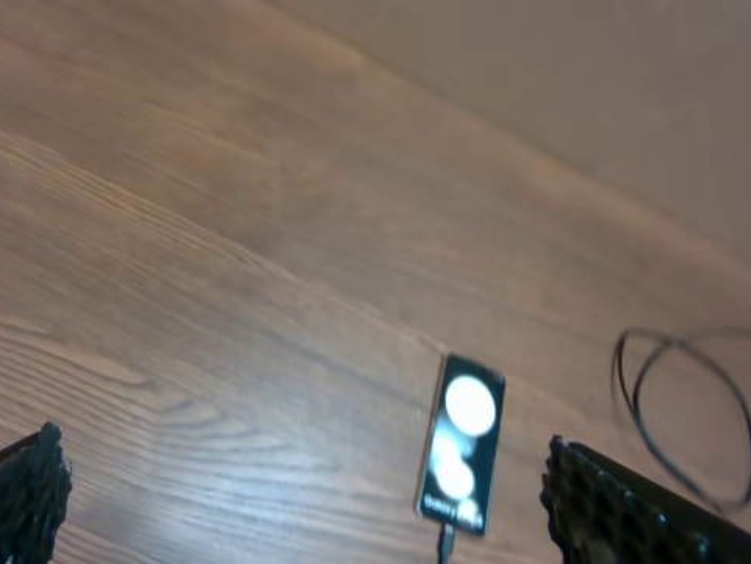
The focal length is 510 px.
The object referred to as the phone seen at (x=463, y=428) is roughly 16.0 cm long.
